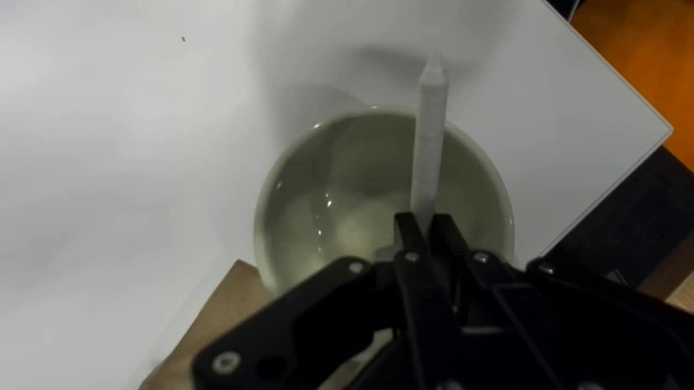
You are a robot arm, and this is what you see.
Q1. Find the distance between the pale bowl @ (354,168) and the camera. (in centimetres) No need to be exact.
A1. 23cm

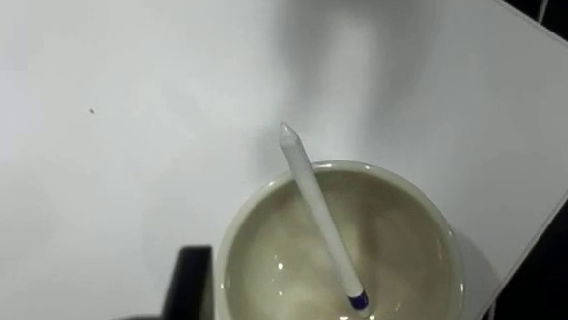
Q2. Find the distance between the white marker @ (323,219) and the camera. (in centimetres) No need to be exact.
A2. 40cm

